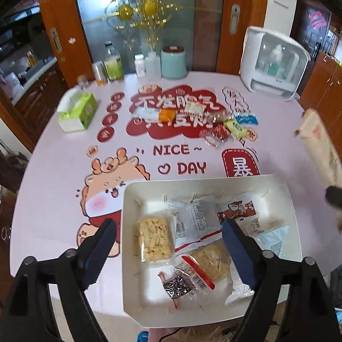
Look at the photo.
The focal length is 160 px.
the teal canister seen at (173, 62) range from camera (mm) = 537
the puffed rice bar seen at (155, 240) distance to camera (mm) = 274
spatial distance pixel (55, 239) to the puffed rice bar seen at (155, 240) (mm) = 254
pixel (231, 51) depth (from camera) (mm) = 559
viewer distance to the white tray seen at (284, 189) (mm) = 267
